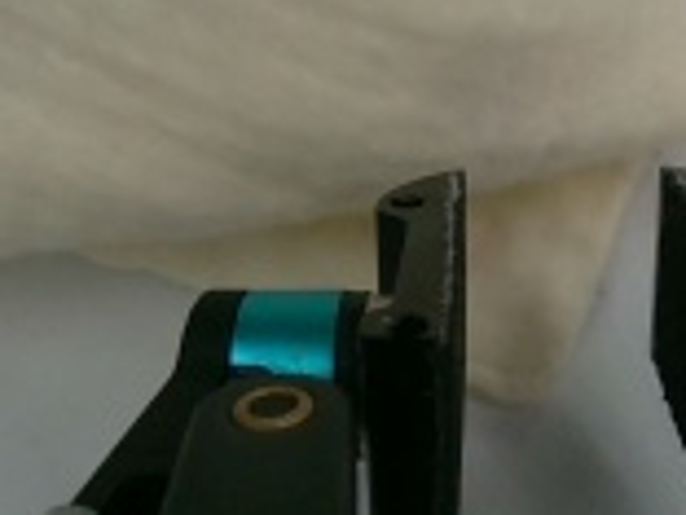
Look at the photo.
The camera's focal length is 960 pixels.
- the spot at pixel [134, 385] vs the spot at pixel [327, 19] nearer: The spot at pixel [327, 19]
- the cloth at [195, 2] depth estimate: 0.097m
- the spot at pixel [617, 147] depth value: 0.108m
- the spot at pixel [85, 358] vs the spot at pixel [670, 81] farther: The spot at pixel [85, 358]
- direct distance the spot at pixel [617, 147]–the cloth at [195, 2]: 0.049m
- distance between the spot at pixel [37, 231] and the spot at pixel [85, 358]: 0.025m
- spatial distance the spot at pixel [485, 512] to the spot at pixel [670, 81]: 0.055m
